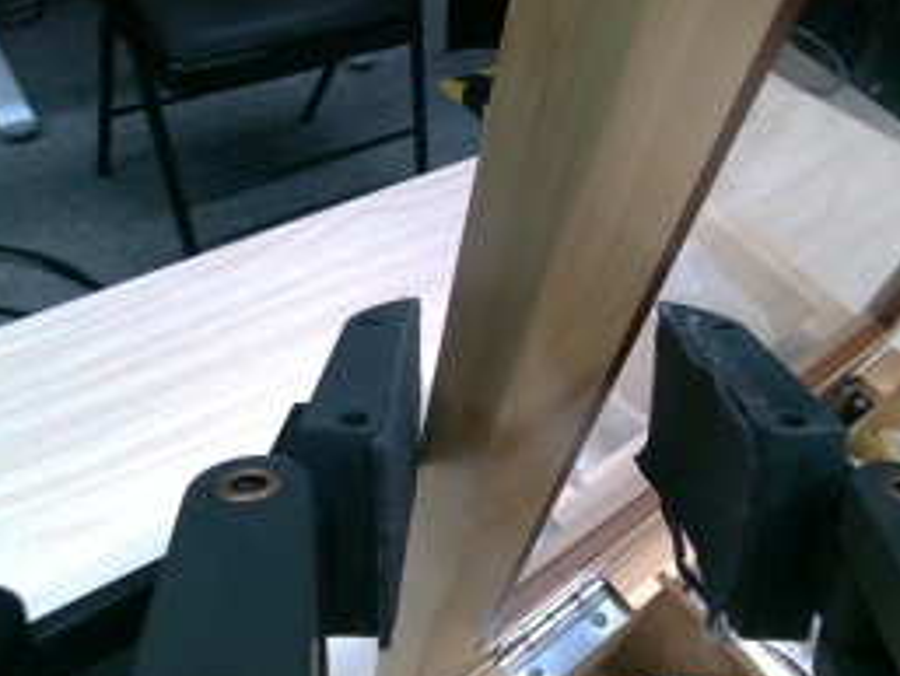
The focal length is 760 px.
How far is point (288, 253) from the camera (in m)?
0.393
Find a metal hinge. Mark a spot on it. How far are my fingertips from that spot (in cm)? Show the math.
Where the fingertips would meet: pixel (545, 372), depth ≈ 11.2 cm
Metal hinge: pixel (572, 625), depth ≈ 19.7 cm
Ahead = object depth - fingertip depth = 19.7 - 11.2 = 8.5 cm
Right of the fingertips ≈ 1.5 cm
Down from the fingertips ≈ 7.1 cm
Distance = √(ahead² + right² + down²) = √(8.5² + 1.5² + 7.1²) = 11.2 cm
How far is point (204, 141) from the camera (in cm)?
150.3
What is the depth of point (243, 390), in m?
0.328
